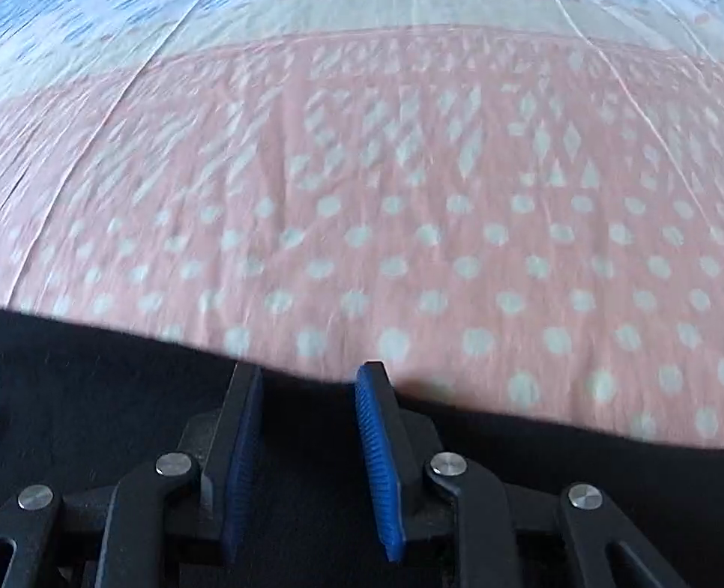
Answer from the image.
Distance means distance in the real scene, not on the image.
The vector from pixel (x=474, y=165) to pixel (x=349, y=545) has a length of 0.143 m.
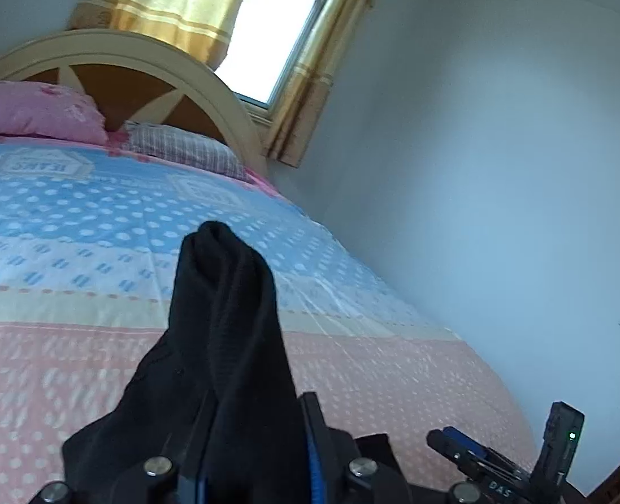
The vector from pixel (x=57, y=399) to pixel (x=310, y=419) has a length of 0.298 m.
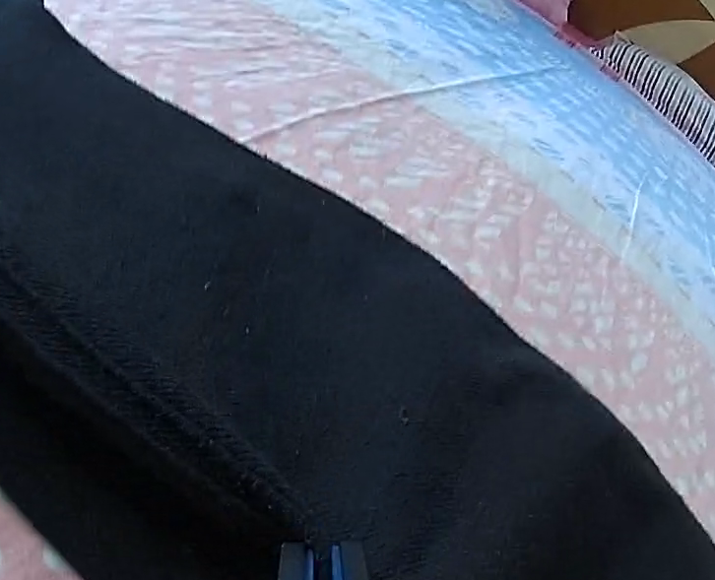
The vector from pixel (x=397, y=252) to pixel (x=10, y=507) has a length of 0.158 m.
